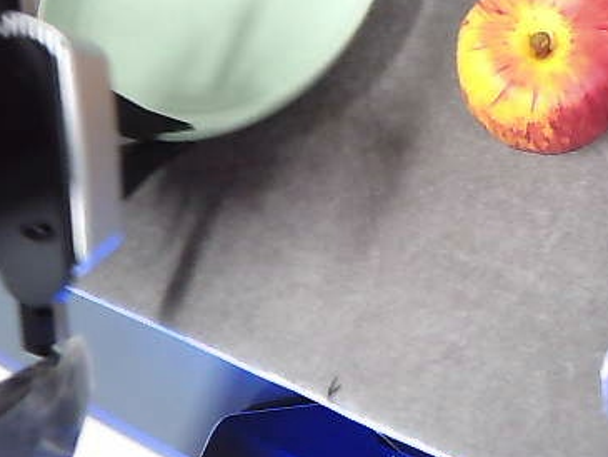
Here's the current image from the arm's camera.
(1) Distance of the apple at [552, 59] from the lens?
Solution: The estimated depth of the apple at [552, 59] from the camera is 27.0 centimetres.
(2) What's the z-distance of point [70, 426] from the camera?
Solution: Measured from the camera, point [70, 426] is 12.4 centimetres away.
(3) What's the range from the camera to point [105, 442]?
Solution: From the lens, point [105, 442] is about 36.6 centimetres away.
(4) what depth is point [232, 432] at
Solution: Measured from the camera, point [232, 432] is 105.9 centimetres away.
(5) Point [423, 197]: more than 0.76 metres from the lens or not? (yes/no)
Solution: no
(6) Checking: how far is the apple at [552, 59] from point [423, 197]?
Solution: The segment joining the apple at [552, 59] and point [423, 197] has a length of 9.2 centimetres.
